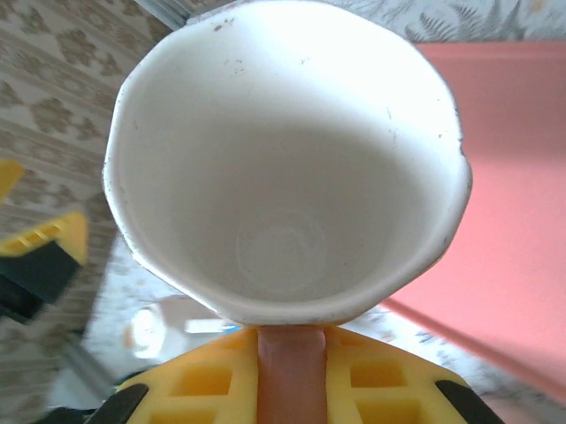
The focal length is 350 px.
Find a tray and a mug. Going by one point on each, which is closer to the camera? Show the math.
Tray: at (492, 298), depth: about 28.0 cm
Mug: at (287, 176), depth: about 13.5 cm
Comparison: 13.5 < 28.0
Closer: mug
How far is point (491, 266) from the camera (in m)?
0.286
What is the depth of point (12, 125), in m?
0.598
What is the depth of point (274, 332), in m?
0.079
